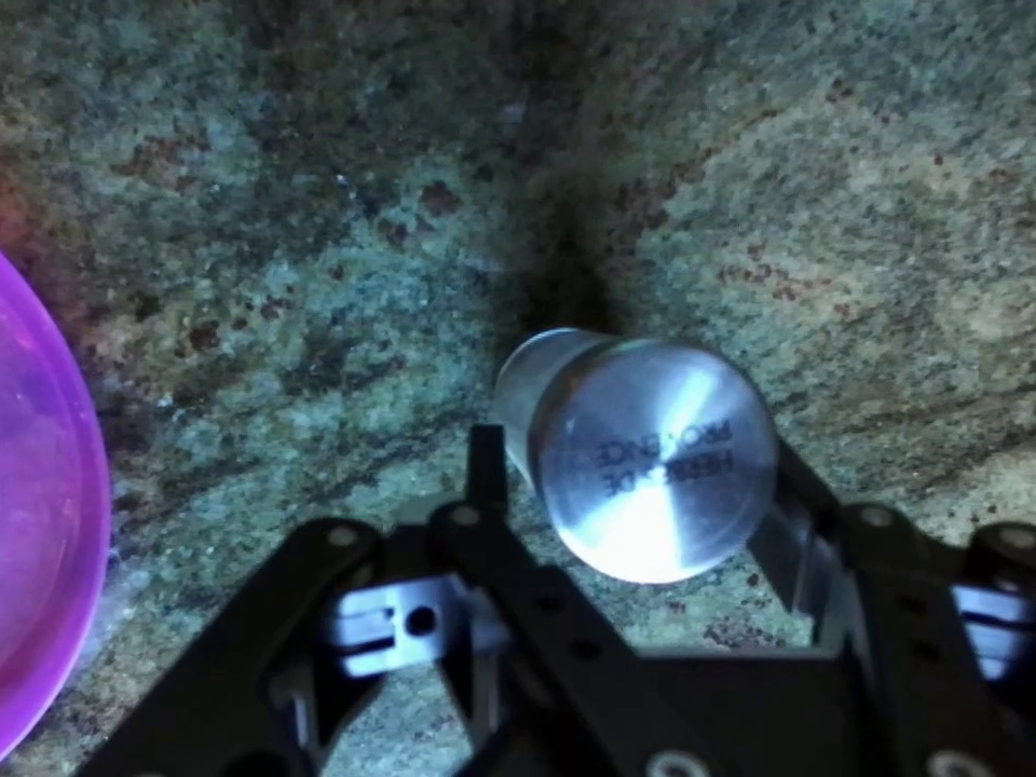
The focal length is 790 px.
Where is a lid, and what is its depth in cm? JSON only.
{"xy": [652, 465], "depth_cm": 13.8}
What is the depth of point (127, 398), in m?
0.218
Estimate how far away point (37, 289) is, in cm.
21.3
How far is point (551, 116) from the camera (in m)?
0.220
